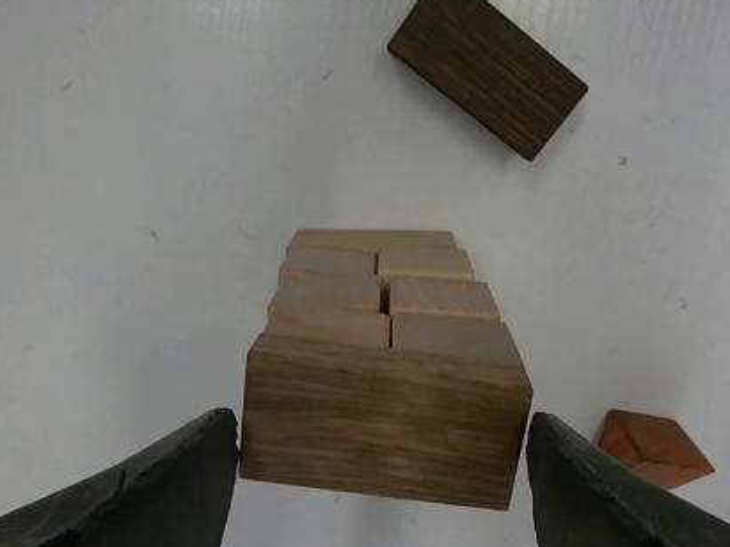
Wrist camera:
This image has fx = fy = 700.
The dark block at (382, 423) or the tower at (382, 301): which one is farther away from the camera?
The tower

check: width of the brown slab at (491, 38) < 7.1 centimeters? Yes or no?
Yes

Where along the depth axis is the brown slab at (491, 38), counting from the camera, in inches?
~8.5 inches

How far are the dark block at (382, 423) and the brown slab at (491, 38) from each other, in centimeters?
~13.6 centimeters

